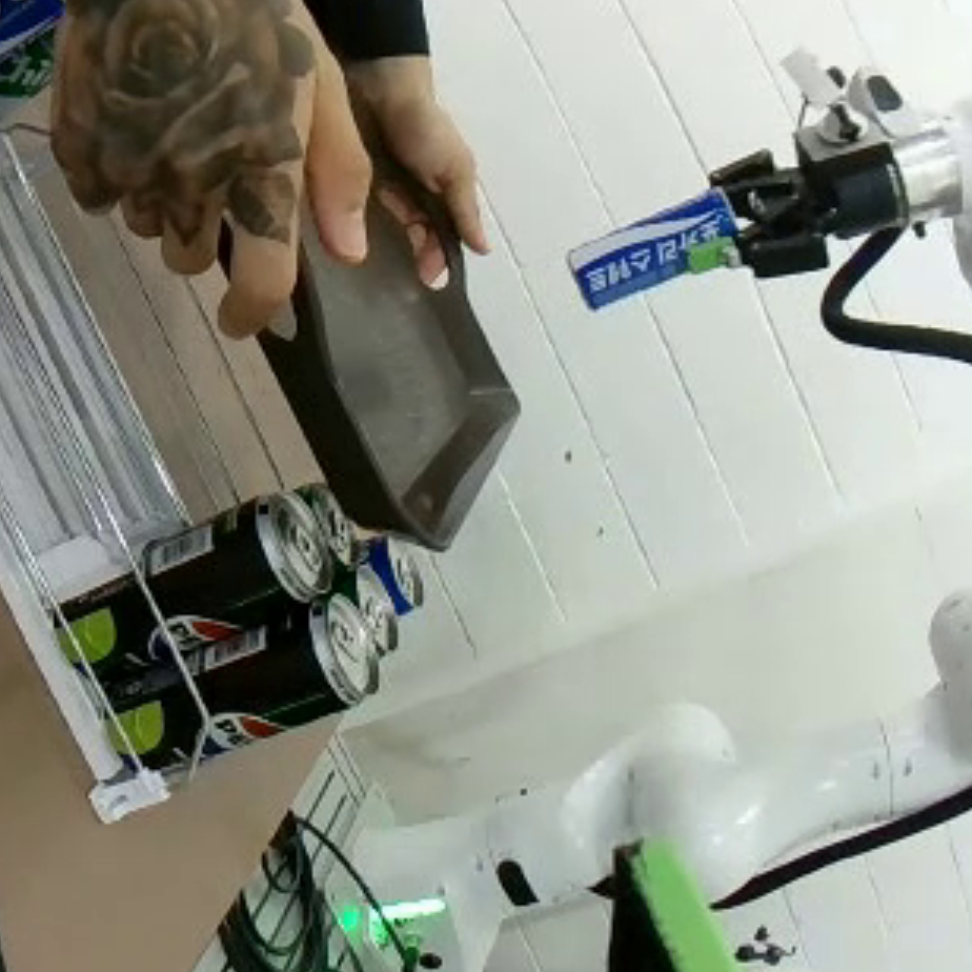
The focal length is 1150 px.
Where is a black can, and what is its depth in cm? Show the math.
Position in the image: (241, 569)
Endpoints: (61, 645), (320, 537)
Apparent size = sqrt((320 - 61)^2 + (645 - 537)^2) = 281 px
Physical size: about 13.9 cm
Distance = focal length * physical size / apparent size = 1150 * 13.9 / 281 = 56.9 cm
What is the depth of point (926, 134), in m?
0.745
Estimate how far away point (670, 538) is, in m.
2.112
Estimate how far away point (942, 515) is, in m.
1.973
